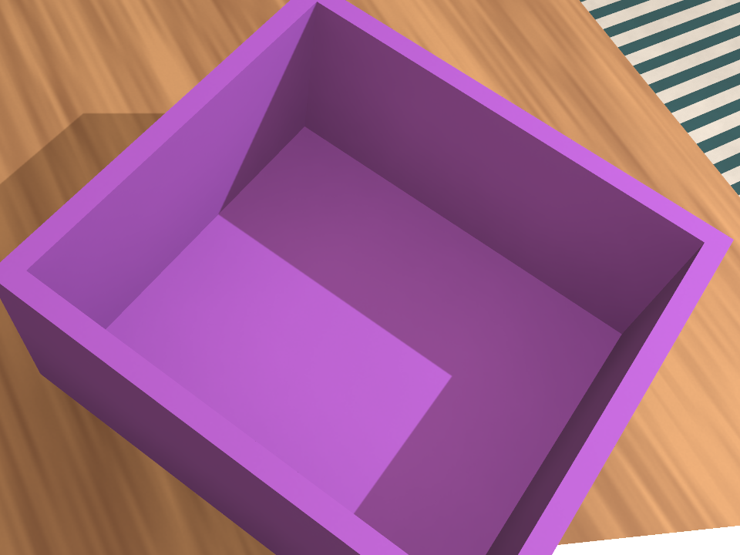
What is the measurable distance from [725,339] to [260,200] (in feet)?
0.503

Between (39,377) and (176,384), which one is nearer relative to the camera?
(176,384)

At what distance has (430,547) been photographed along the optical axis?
0.237m

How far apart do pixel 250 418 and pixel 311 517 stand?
70 millimetres

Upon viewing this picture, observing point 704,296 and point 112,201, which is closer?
point 112,201

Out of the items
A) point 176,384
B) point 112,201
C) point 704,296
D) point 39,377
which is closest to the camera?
point 176,384

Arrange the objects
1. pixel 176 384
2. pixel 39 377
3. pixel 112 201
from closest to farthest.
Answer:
pixel 176 384
pixel 112 201
pixel 39 377

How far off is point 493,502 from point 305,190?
0.367 feet

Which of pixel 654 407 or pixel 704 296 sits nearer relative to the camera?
pixel 654 407

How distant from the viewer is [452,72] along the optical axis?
24.1 centimetres

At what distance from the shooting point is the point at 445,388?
0.259 m

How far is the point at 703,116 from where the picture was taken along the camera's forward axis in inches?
47.10

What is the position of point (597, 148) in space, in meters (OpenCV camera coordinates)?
(0.079, -0.045, 0.312)

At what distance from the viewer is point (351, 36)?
9.82 inches

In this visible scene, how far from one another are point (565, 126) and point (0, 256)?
0.191 metres

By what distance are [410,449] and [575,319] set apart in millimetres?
68

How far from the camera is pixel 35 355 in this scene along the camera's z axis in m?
0.233

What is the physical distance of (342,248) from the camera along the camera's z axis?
276 mm

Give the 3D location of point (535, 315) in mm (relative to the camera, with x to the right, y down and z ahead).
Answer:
(51, 12, 274)

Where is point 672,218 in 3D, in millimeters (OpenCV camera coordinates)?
(77, -15, 228)

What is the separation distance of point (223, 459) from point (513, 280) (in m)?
0.123

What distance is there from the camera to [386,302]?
0.270 metres

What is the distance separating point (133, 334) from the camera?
25.5 centimetres
